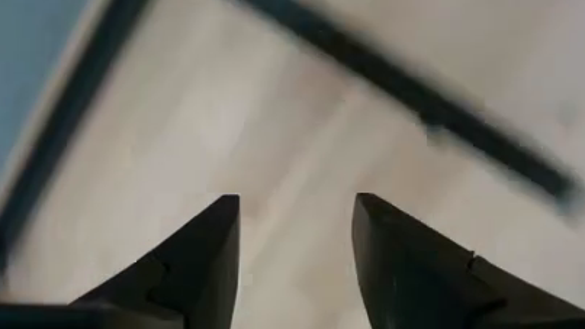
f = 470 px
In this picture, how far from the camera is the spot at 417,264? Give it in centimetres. 7.5 centimetres
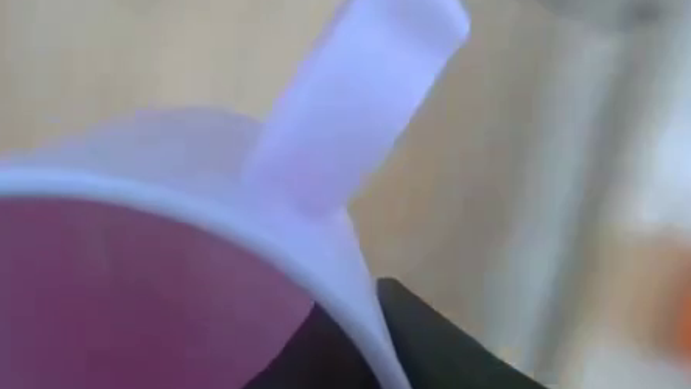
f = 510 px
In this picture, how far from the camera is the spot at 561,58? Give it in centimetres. 42.5 centimetres
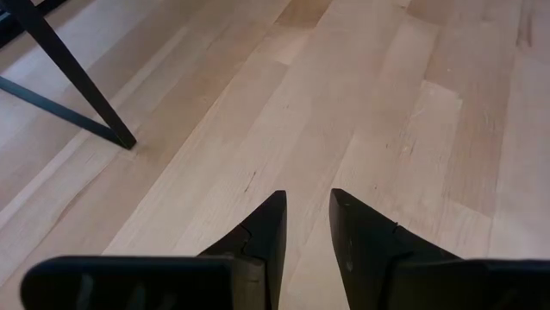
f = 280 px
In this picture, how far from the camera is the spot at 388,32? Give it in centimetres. 35.7 centimetres
